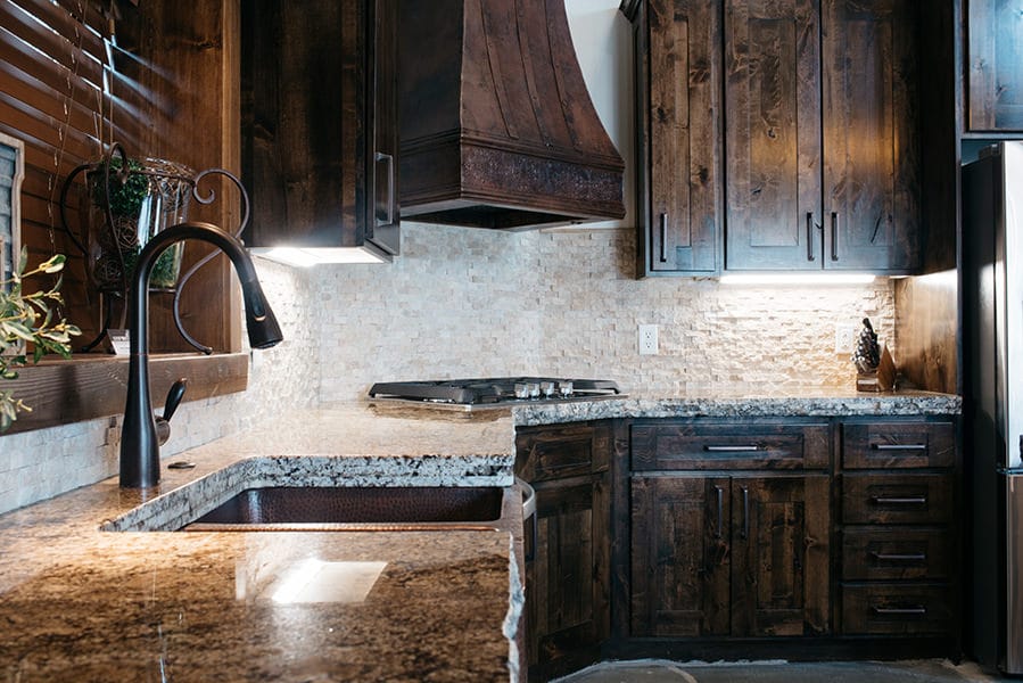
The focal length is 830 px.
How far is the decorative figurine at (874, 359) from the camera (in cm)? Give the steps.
Opposite edges: (865, 317), (877, 391)
Real size ≈ 28.4 cm
Size in the image = √((877 − 865)² + (391 − 317)²) = 75 px
Distance from the camera = focal length × real size / size in the image = 830 × 28.4 / 75 = 314.3 cm
